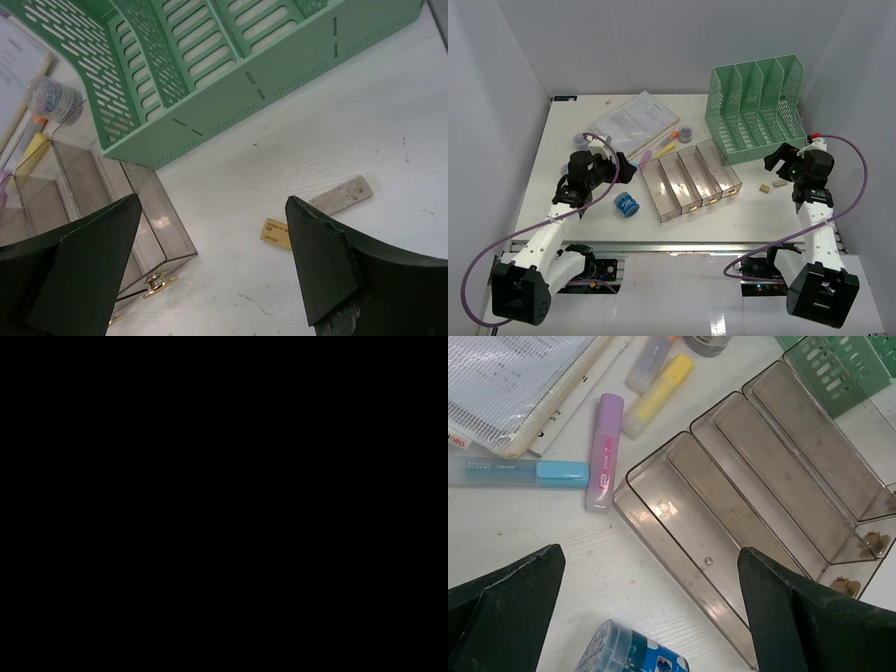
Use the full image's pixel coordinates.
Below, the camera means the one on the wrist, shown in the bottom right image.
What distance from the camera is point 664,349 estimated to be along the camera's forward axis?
0.36 m

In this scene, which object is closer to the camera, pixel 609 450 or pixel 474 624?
pixel 474 624

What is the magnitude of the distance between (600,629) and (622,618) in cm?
2.8

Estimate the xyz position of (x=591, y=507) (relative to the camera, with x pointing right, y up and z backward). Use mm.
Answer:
(-74, -4, -294)

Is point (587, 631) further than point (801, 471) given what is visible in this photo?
No

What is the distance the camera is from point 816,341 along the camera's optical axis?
1.307 ft

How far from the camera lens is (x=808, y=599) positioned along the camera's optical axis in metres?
0.08

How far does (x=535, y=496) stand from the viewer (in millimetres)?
282

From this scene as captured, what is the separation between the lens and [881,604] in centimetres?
40.0

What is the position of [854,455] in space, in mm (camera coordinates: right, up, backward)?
(209, 56, -375)

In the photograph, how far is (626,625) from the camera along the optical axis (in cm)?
28.1

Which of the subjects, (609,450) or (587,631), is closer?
(587,631)

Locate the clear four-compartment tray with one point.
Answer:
(765, 489)

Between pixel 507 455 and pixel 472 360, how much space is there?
91 mm

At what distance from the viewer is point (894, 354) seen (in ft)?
1.42

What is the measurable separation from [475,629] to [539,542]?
204mm

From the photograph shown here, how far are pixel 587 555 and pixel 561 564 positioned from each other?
0.449 ft

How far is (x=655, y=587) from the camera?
300 mm
